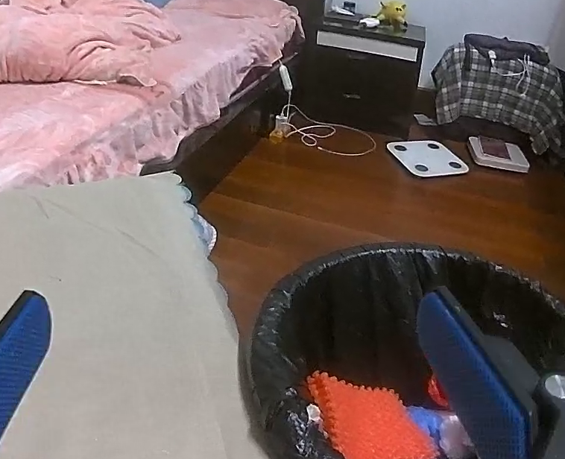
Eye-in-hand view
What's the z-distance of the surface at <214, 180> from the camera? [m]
1.53
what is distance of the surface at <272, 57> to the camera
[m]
1.78
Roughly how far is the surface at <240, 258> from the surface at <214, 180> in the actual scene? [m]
0.37
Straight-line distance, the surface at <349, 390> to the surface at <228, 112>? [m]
1.23
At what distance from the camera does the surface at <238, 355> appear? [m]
0.40
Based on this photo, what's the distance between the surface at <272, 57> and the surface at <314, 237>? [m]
0.83
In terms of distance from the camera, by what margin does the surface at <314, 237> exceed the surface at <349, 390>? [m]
0.99
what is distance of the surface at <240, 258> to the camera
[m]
1.28
